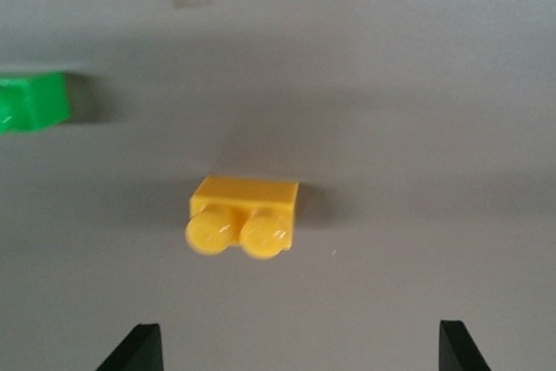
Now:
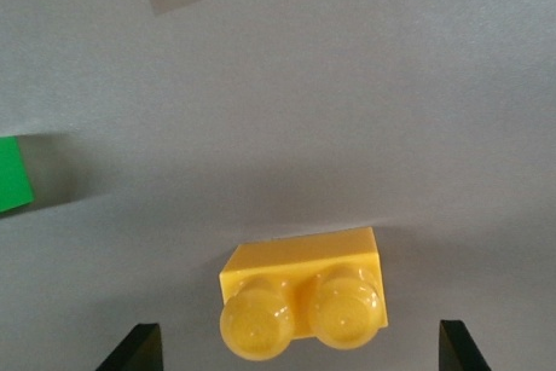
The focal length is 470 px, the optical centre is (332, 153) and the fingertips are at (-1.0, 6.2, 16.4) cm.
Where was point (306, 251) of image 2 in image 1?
[249, 192]
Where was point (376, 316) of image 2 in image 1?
[282, 242]
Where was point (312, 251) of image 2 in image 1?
[253, 193]
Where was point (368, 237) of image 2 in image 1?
[292, 190]
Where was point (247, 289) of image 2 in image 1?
[207, 210]
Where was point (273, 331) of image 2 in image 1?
[218, 240]
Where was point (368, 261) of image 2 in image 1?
[284, 208]
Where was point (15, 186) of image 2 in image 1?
[59, 107]
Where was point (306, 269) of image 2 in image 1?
[245, 205]
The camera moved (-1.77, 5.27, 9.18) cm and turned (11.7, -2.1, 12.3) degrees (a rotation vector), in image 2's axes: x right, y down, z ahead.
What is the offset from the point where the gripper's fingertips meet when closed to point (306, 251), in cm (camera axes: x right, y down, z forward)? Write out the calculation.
Match in image 1: (249, 192)
Lens distortion: small
Without the rotation = (249, 192) rotated by (-11.7, 2.1, -12.3) degrees = (285, 306)
Parallax in y = 306 - 251 = 55 px
Pixels from centre = 306 - 153 = 153 px
Depth = (focal length · move down - pixels from centre · move ahead) / parallax = (470 · 5.27 - 153 · 9.18) / 55 = (2476.9 - 1404.54) / 55 = 1072.36 / 55 = 19.5 cm
Right of the camera = (x - centre x) · depth / focal length = (306 - 332) · 19.5 / 470 = -1.1 cm
Down from the camera = (y - centre y) · depth / focal length = (251 - 153) · 19.5 / 470 = 4.1 cm
From the fingertips = (right, down, depth) - fingertips = (-1.1, 4.1, 19.5) - (-1.0, 6.2, 16.4) = (-0.1, -2.1, 3.1) cm
Would closing now pinch that exact spot? no
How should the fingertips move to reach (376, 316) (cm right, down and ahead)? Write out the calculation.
Match in image 1: (282, 242)
Lens distortion: small
Without the rotation = (282, 242) rotated by (-11.7, 2.1, -12.3) degrees = (329, 353)
Parallax in x = 329 - 376 = -47 px
Pixels from centre = 329 - 332 = -3 px
Depth = (focal length · move right - pixels from centre · move ahead) / parallax = (470 · (-1.77) - (-3) · 9.18) / (-47) = (-831.9 - (-27.54)) / (-47) = -804.36 / (-47) = 17.1 cm
Right of the camera = (x - centre x) · depth / focal length = (376 - 332) · 17.1 / 470 = 1.6 cm
Down from the camera = (y - centre y) · depth / focal length = (316 - 153) · 17.1 / 470 = 5.9 cm
From the fingertips = (right, down, depth) - fingertips = (1.6, 5.9, 17.1) - (-1.0, 6.2, 16.4) = (2.6, -0.3, 0.7) cm
Would closing now pinch that exact spot? maybe
